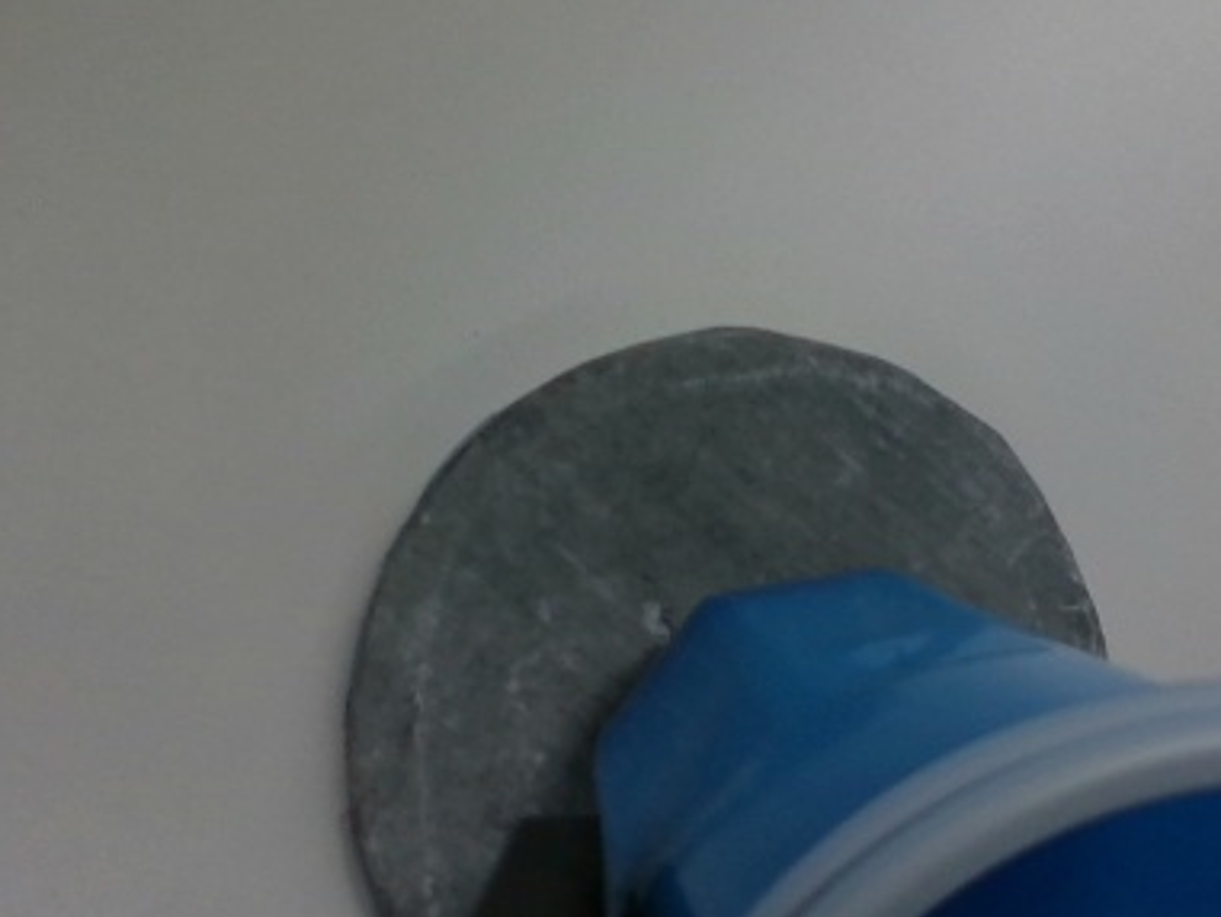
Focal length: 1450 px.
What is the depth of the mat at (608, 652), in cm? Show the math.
Actual span ≈ 8.8 cm
Edges: (346, 816), (977, 423)
Span in the image = √((977 - 346)² + (816 - 423)²) = 743 px
Distance from the camera = focal length × actual span / span in the image = 1450 × 8.8 / 743 = 17.2 cm
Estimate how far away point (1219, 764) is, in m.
0.175
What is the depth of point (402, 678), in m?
0.167
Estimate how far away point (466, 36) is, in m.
0.174
